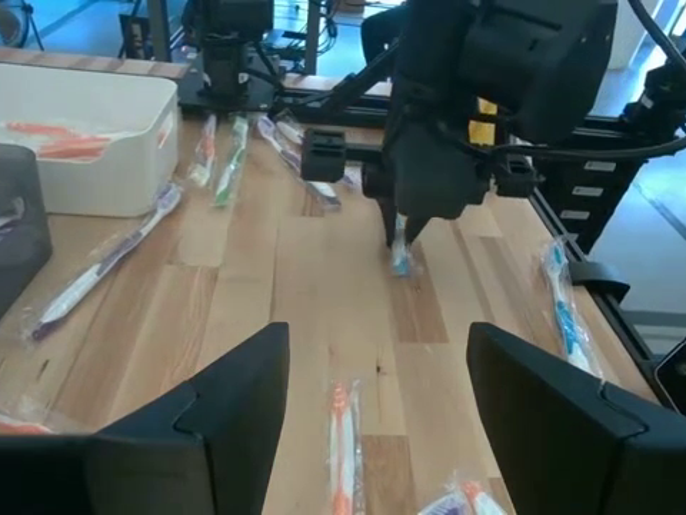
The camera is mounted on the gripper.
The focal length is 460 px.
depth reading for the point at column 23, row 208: 32.3 centimetres
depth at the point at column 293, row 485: 24.9 centimetres
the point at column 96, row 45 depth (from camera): 300.9 centimetres
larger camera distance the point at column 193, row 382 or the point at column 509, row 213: The point at column 509, row 213
